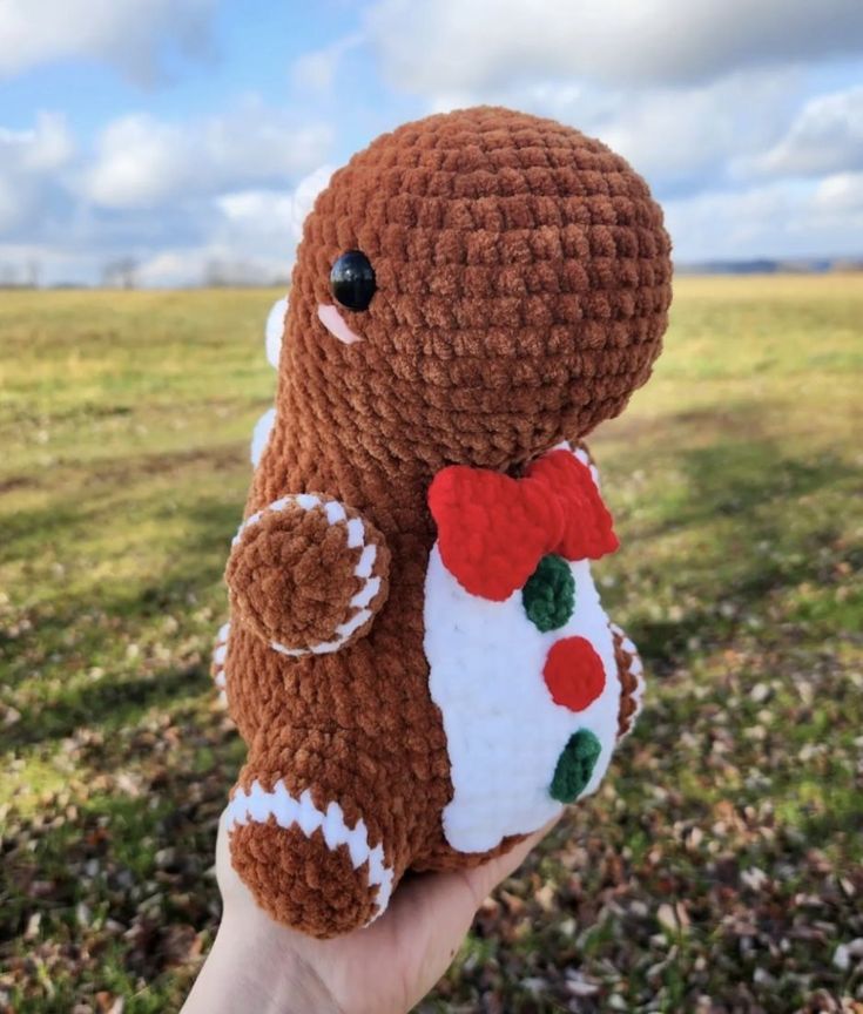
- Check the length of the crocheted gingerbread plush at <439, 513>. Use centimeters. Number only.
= 28
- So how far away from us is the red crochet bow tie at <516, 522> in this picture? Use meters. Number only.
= 0.47
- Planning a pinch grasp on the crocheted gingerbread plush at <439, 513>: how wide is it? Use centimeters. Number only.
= 12
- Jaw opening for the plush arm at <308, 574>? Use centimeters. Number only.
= 5
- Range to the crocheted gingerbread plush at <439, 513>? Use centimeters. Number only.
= 46
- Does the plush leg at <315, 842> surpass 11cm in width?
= no
